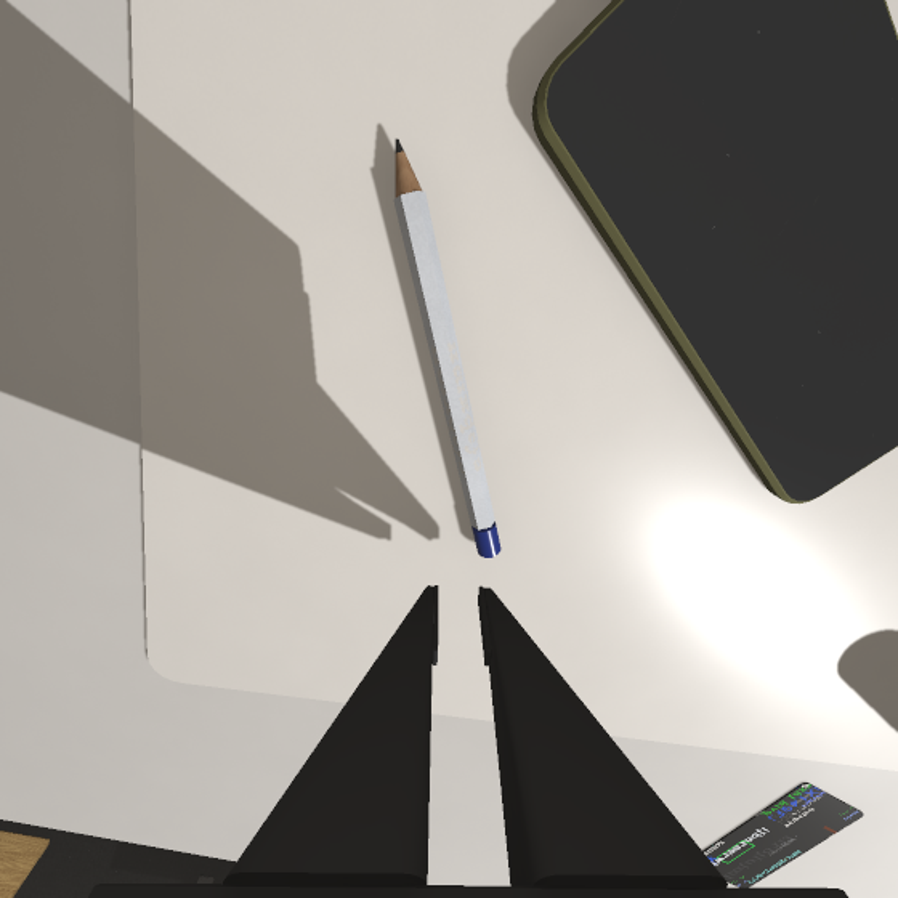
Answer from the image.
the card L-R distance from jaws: right 18.1 cm
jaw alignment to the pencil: left 0.4 cm, up 7.9 cm
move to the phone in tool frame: right 7.6 cm, up 11.4 cm, forward 1.3 cm
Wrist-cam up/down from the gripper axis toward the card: down
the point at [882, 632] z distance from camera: 17.8 cm
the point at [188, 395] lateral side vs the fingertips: left
